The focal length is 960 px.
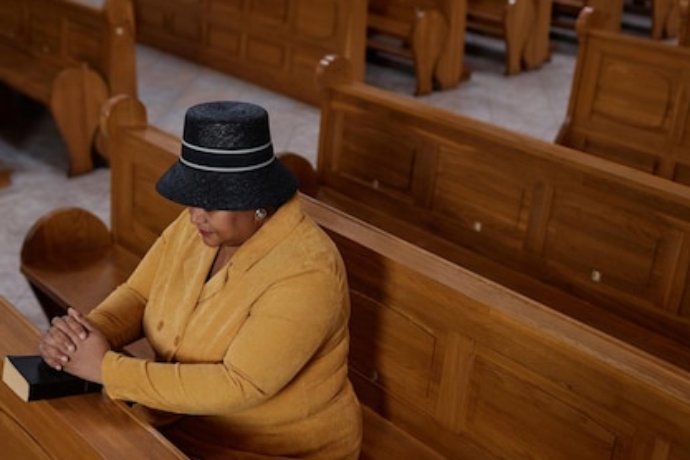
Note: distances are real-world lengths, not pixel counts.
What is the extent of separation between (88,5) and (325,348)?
13.8 feet

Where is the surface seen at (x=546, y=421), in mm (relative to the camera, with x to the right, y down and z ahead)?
(477, 452, 2259)

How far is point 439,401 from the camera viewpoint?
253 cm

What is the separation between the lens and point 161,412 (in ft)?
7.48

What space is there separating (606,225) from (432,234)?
780 millimetres

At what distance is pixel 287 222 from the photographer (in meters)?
2.00

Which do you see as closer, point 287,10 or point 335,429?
point 335,429

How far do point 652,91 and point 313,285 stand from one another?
116 inches

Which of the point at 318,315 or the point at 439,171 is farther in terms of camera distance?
the point at 439,171

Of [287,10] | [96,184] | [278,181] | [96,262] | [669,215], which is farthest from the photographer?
[287,10]

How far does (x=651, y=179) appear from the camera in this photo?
3059 millimetres

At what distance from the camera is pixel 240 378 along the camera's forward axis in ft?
6.31

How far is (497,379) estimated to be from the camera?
7.71ft

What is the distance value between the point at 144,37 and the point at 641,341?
21.0 feet

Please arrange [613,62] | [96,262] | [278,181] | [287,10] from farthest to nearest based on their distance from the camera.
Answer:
[287,10] → [613,62] → [96,262] → [278,181]

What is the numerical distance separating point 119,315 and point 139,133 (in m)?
1.29

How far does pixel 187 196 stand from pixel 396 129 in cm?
203

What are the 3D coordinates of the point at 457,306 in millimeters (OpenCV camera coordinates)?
(279, 191, 2379)

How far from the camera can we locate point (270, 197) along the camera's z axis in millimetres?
1917

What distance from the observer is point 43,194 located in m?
5.36

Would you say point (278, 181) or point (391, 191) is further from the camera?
point (391, 191)

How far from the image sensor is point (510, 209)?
350 centimetres

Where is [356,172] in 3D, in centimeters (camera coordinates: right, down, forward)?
(5, -24, 406)
